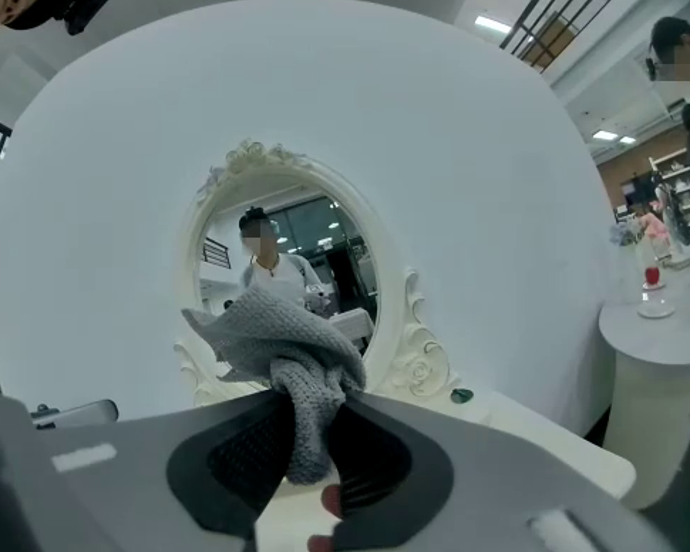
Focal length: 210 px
**Of the grey knitted cloth near x=286, y=347 and the spot at pixel x=168, y=273, which sits deeper in the scene?**
The spot at pixel x=168, y=273.

**camera to the spot at pixel x=317, y=438 distance pls
Answer in cm.**
6.6 cm.

**Depth reading at the spot at pixel x=381, y=124 (cm)?**
54.0 cm.

**What's the distance between the grey knitted cloth near x=286, y=347 and the spot at pixel x=426, y=428 (cm)?**
5.4 cm.

**I want the one farther from the camera, the spot at pixel x=426, y=428 or the spot at pixel x=322, y=370.**
The spot at pixel x=322, y=370.

**How far back from the lens is the spot at pixel x=512, y=273 (cm)?**
55.3 cm.

